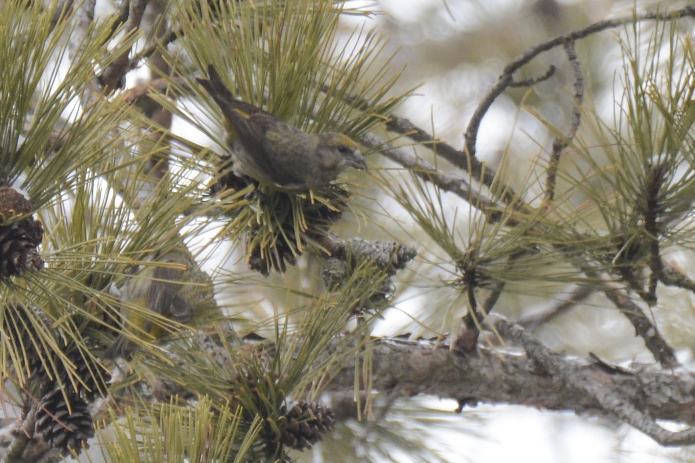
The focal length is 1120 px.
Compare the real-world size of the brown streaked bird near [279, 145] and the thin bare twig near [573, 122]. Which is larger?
the brown streaked bird
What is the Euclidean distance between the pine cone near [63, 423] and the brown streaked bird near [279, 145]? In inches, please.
about 11.0in
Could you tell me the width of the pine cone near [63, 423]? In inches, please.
about 1.8in
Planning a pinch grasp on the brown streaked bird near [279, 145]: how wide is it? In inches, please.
about 2.0in
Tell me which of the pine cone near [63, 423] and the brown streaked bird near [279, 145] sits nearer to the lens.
the pine cone
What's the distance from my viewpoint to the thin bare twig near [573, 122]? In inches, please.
about 34.9in
